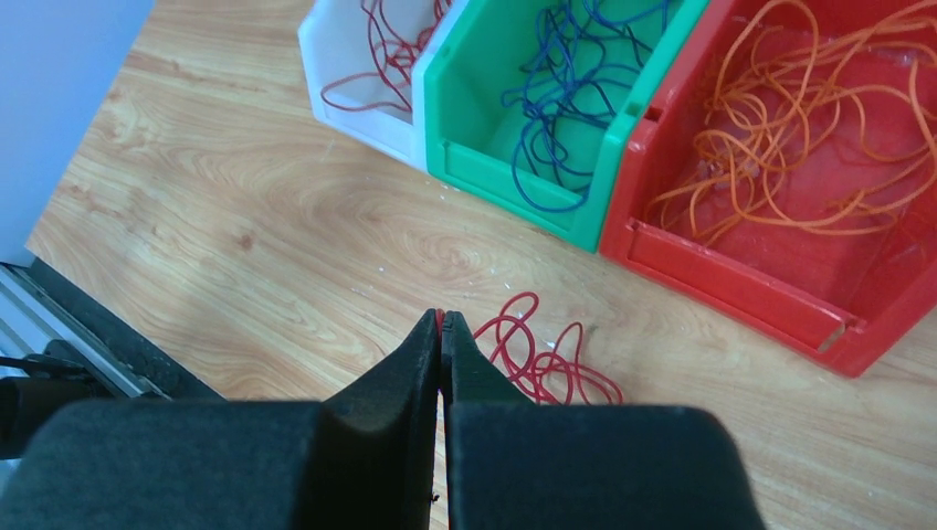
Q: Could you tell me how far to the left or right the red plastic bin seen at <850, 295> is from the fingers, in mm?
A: 186 right
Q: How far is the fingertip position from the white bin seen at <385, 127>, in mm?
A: 205
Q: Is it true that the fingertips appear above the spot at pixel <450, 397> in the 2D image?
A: yes
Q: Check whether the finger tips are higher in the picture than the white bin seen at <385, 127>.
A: no
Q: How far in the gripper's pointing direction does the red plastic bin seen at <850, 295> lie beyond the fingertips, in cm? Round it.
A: 5
